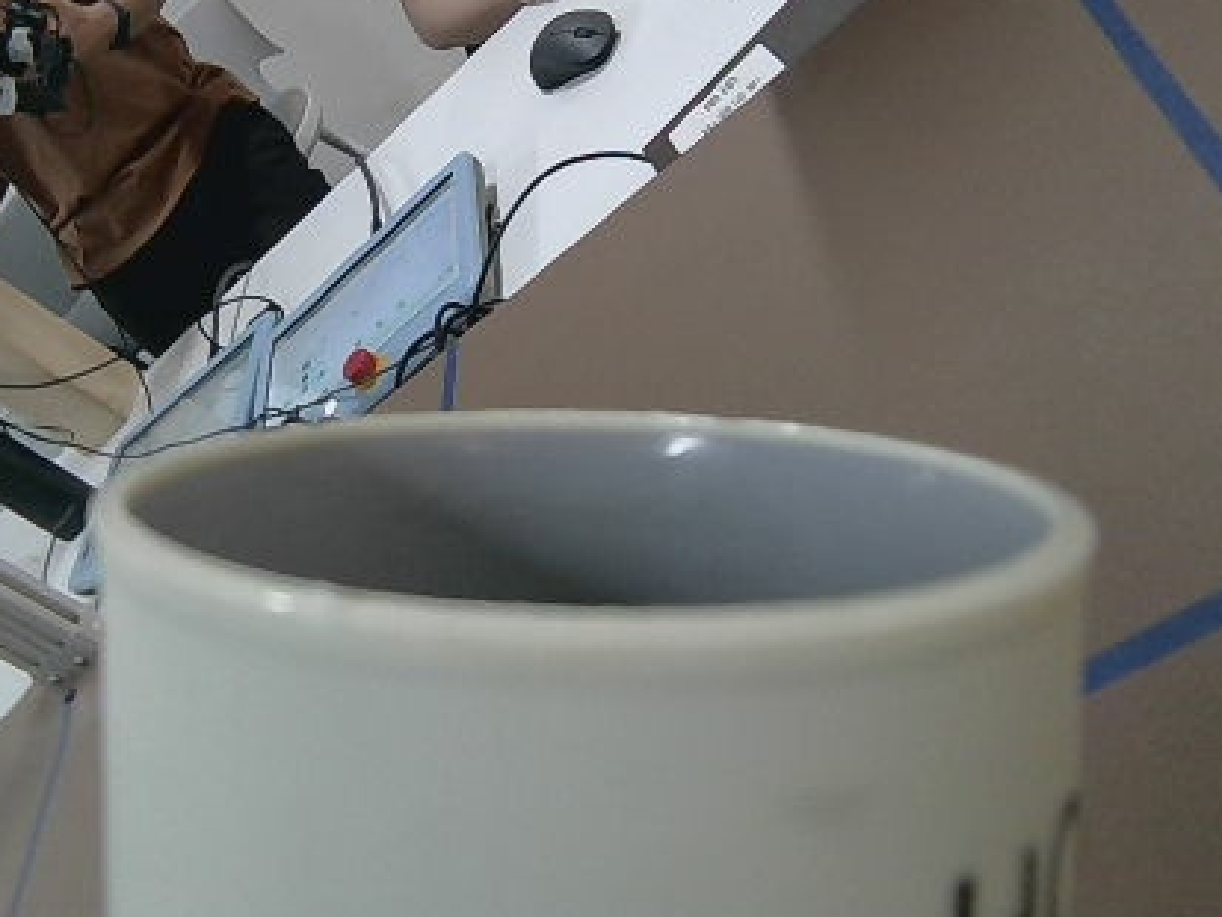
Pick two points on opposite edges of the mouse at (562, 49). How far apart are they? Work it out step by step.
Actual size ≈ 8.6 cm
Edge pixels: (531, 65), (613, 24)
Apparent size = √((613 − 531)² + (65 − 24)²) = 92 px
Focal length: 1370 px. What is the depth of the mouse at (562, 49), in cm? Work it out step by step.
Distance from the camera = focal length × actual size / apparent size = 1370 × 8.6 / 92 = 128.1 cm
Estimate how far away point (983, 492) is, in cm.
13.6
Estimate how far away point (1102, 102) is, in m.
0.518
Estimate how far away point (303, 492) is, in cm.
15.5
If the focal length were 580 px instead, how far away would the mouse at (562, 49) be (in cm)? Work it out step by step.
Distance from the camera = focal length × actual size / apparent size = 580 × 8.6 / 92 = 54.2 cm
